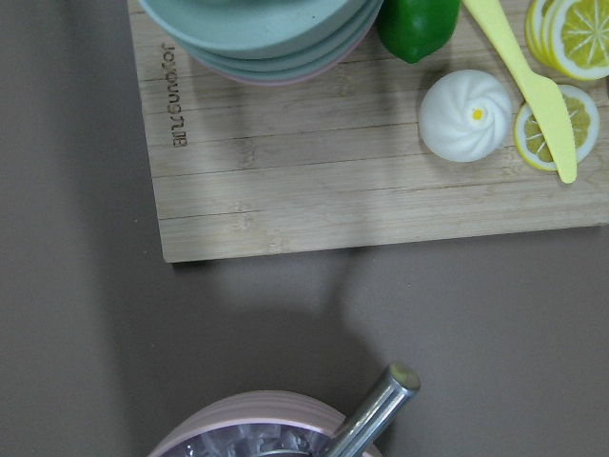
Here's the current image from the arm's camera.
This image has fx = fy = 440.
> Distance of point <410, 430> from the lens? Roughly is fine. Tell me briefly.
Looking through the camera, point <410, 430> is about 37 centimetres away.
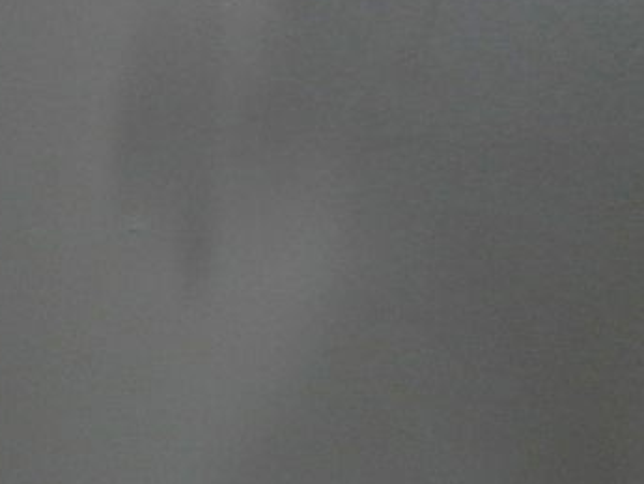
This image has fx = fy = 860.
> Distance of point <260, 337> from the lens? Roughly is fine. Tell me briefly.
Looking through the camera, point <260, 337> is about 27 centimetres away.
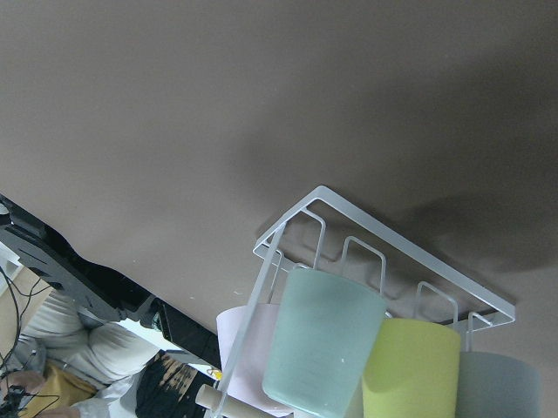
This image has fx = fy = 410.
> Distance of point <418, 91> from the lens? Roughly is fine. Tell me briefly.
Looking through the camera, point <418, 91> is about 24 centimetres away.
